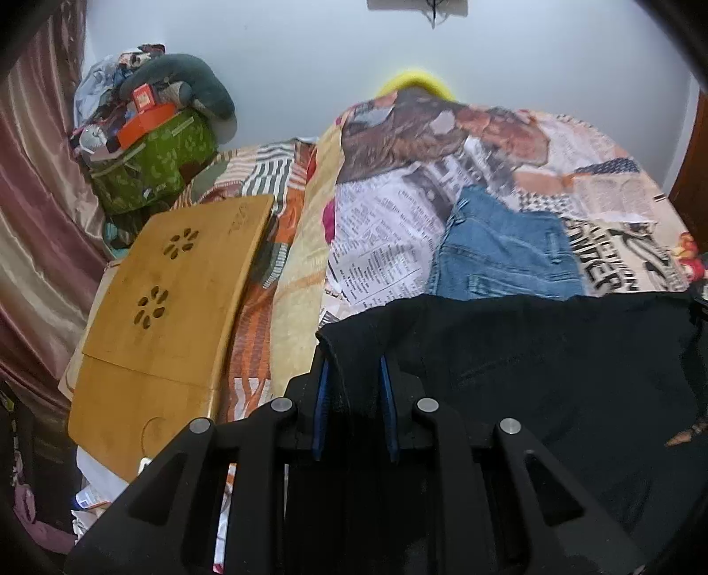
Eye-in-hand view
Estimate how far from the lens the green bag at pixel [149, 164] is.

The camera is 79.2 centimetres from the green bag at pixel [149, 164].

Distance from camera: which is greater, the spot at [486, 93] or the wooden lap tray at pixel [177, 300]?

The spot at [486, 93] is further.

Is the spot at [403, 277] further back in the scene than the spot at [305, 367]?

Yes.

From the camera's point of view, which is nearer: the newspaper-print bedspread at pixel [389, 216] or the spot at [427, 322]?

That's the spot at [427, 322].

Report the depth value at the spot at [201, 125].

The camera is 99.7 centimetres from the spot at [201, 125].

